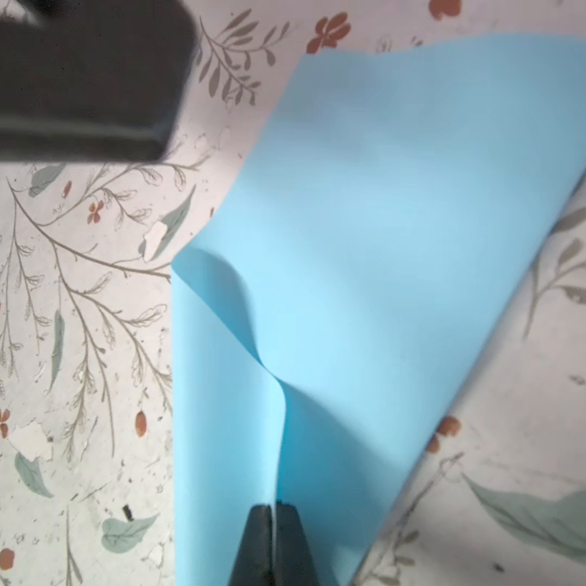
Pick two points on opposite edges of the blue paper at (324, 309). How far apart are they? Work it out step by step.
Real size ≈ 17.1 cm
Opposite edges: (176, 569), (481, 37)
Size in the image = √((481 - 176)² + (569 - 37)²) = 613 px
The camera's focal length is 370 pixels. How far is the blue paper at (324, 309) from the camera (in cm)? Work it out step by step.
Distance from the camera = focal length · real size / size in the image = 370 · 17.1 / 613 = 10.3 cm
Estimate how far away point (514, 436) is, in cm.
8.0
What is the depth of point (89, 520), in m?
0.132
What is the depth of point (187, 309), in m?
0.133
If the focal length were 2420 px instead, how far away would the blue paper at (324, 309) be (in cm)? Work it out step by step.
Distance from the camera = focal length · real size / size in the image = 2420 · 17.1 / 613 = 67.5 cm
